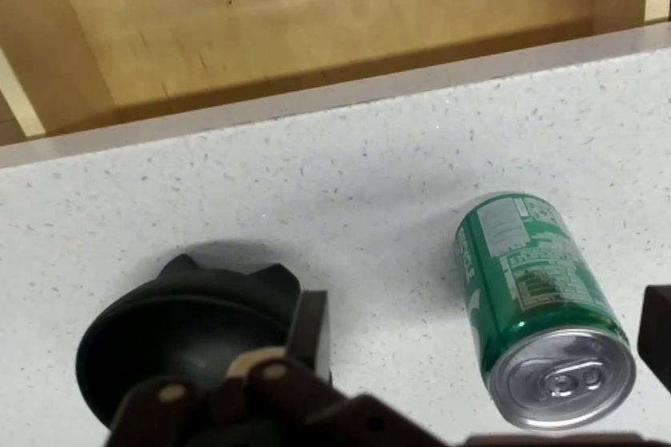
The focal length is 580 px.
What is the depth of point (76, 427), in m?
0.392
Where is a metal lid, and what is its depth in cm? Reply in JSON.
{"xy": [564, 373], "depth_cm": 21.3}
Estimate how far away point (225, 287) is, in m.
0.258
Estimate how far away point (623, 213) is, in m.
0.296
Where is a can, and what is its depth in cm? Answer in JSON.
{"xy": [550, 337], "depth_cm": 20.5}
